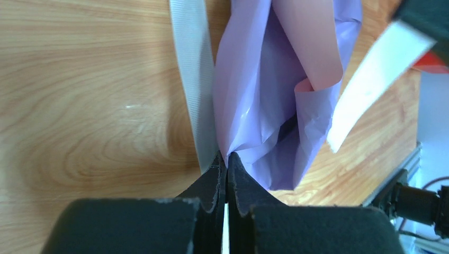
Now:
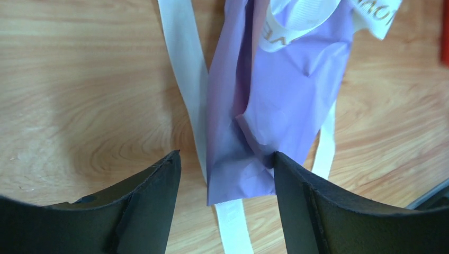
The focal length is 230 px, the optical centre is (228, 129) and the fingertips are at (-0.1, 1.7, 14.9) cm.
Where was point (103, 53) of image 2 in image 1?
[81, 16]
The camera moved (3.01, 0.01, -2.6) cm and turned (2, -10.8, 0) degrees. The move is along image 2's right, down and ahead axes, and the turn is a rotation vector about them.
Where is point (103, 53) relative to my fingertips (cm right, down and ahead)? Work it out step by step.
In image 1: (81, 16)
Lens distortion: small
Without the rotation = (81, 16) rotated by (-2, 10.8, 0) degrees = (138, 36)
Disparity in x = 138 − 103 = 35 px
Pixels from centre = 138 − 228 = -90 px
Depth = (focal length × move right − pixels from centre × move ahead) ÷ disparity = (230 × 3.01 − (-90) × (-2.6)) ÷ 35 = (692.3 − 234) ÷ 35 = 458.3 ÷ 35 = 13.1 cm
Right of the camera = (x − centre x) × depth ÷ focal length = (103 − 228) × 13.1 ÷ 230 = -7.1 cm
Down from the camera = (y − centre y) × depth ÷ focal length = (53 − 129) × 13.1 ÷ 230 = -4.3 cm
Offset = (right, down, depth) − fingertips = (-7.1, -4.3, 13.1) − (-0.1, 1.7, 14.9) = (-7.0, -6.0, -1.8) cm
Between the fingers? no
